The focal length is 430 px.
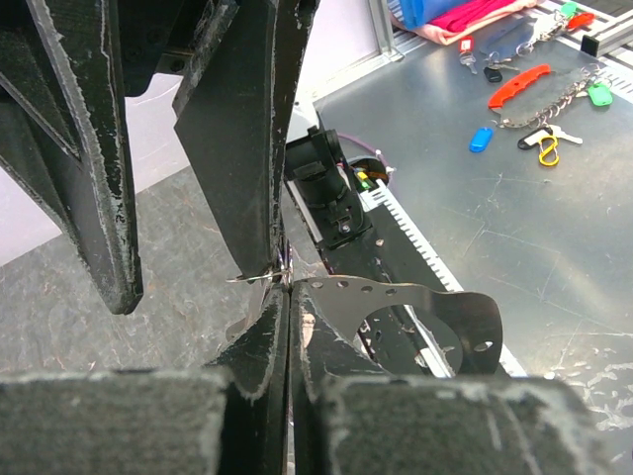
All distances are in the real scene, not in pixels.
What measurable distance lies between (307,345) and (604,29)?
0.791m

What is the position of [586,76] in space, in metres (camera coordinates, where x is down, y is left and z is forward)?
(-0.237, -0.395, 0.643)

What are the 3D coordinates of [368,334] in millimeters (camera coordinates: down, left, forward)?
(116, -61, 510)

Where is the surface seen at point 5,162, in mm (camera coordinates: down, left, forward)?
(-20, 82, 108)

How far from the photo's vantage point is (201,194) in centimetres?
77.5

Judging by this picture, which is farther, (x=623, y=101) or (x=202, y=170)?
(x=623, y=101)

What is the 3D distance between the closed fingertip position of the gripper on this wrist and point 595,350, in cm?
40.2

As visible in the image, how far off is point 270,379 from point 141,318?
627 mm

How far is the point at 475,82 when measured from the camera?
71.9 cm

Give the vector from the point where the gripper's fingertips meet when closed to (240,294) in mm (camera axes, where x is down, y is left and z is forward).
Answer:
(62, 99, 455)

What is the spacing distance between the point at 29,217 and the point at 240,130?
2.989 feet

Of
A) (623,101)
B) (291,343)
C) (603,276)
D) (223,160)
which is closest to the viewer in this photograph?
(291,343)

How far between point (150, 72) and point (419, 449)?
0.487 feet

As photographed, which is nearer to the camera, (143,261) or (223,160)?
(223,160)

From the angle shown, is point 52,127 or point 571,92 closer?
point 52,127

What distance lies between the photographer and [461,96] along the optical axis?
709 millimetres

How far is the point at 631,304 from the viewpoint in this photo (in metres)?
0.439

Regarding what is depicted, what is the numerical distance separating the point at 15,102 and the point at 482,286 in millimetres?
482

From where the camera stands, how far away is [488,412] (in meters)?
0.032

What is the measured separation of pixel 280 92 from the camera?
120 mm

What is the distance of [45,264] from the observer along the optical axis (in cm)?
79.8

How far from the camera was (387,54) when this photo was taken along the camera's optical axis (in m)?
0.850

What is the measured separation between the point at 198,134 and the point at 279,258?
50mm

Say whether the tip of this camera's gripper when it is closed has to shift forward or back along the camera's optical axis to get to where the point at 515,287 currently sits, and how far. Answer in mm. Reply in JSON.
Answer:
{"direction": "forward", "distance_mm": 338}

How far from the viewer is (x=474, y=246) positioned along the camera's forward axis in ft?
1.752

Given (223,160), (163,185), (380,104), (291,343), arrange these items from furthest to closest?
(163,185) > (380,104) > (223,160) > (291,343)

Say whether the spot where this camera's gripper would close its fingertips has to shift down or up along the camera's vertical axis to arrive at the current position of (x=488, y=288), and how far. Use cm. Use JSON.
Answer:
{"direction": "down", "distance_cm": 3.9}
